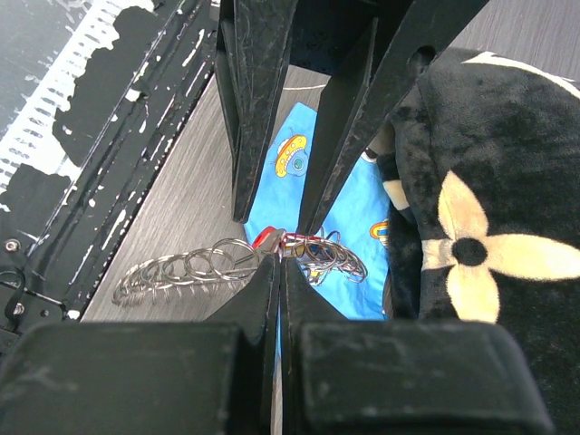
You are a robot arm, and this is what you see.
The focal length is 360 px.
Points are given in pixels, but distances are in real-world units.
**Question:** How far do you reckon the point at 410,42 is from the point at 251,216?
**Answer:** around 26.7 cm

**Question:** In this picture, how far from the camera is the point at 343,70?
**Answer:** around 14.1 cm

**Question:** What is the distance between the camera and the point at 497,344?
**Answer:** around 3.3 cm

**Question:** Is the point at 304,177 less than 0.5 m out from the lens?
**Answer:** yes

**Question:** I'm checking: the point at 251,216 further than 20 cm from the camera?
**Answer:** yes

